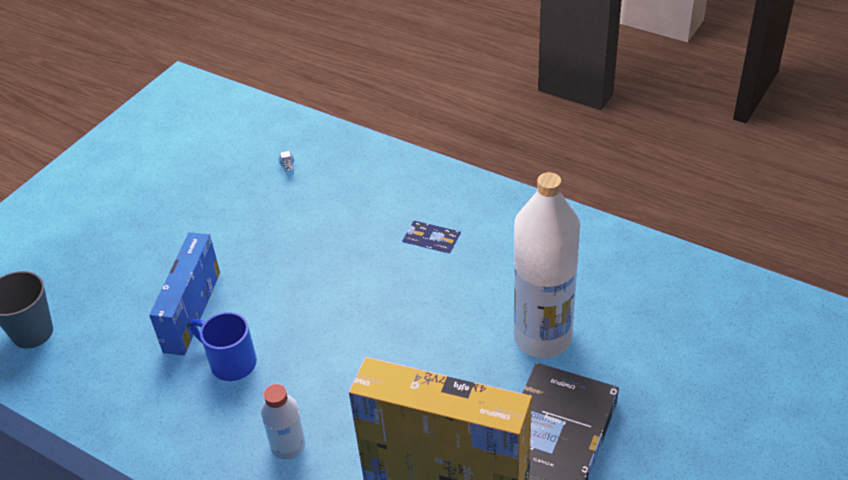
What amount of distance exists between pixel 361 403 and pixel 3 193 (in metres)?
1.998

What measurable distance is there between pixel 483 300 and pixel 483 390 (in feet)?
1.574

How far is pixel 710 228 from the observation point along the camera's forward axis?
2.622 meters

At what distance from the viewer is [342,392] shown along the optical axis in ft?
5.045

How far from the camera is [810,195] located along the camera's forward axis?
2686 mm

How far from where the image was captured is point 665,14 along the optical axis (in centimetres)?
315.2

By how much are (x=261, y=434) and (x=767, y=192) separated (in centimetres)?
168.3

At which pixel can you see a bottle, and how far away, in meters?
(545, 271), 1.432 meters

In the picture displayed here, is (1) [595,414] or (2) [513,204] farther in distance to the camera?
(2) [513,204]

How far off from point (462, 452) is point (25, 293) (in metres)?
0.810

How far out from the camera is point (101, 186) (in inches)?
74.32

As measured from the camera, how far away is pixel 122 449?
4.881 feet

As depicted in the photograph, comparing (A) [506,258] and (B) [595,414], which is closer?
(B) [595,414]

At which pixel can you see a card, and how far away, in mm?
(431, 237), 1752 mm

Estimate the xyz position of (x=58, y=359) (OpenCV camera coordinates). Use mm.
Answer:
(-554, 181, 1610)

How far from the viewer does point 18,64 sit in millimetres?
3282

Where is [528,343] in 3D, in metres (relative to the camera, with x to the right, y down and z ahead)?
(0.153, 0.151, 1.551)

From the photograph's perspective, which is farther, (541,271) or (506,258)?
(506,258)

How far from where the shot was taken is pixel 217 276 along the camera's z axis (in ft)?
5.605
